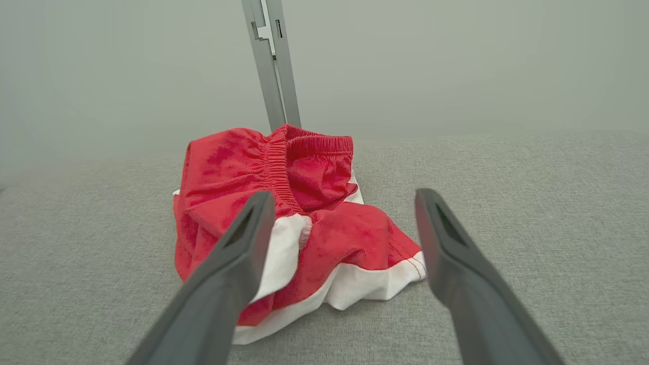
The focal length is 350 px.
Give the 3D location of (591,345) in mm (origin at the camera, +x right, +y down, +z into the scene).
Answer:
(151, 92, 193)

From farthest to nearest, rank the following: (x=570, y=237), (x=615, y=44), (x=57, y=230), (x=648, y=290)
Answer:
(x=615, y=44) > (x=57, y=230) > (x=570, y=237) > (x=648, y=290)

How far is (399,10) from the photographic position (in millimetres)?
655

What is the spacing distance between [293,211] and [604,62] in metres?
0.76

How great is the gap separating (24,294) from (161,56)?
60.9 cm

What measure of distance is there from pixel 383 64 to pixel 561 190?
0.48 m

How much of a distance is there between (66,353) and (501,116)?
0.79 meters

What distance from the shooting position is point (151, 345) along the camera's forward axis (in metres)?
0.06

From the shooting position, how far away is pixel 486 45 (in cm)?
67.0

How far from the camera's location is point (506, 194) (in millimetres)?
319

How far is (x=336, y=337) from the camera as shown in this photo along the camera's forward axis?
0.22 metres

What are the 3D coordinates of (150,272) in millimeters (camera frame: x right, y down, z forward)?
(-139, 72, 284)

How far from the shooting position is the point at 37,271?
305 millimetres

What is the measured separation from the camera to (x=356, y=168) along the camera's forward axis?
1.283 feet

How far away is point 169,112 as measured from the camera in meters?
0.82

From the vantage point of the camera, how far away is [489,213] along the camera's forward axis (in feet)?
0.98

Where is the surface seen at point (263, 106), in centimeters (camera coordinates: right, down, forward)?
(-13.6, -17.2, 79.1)

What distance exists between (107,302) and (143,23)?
66.3 cm

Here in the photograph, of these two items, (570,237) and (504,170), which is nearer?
(570,237)

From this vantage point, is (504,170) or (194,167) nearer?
(194,167)

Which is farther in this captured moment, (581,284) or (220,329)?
(581,284)

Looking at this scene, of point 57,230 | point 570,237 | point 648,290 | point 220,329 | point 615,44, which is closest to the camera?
point 220,329

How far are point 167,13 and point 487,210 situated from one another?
0.72m
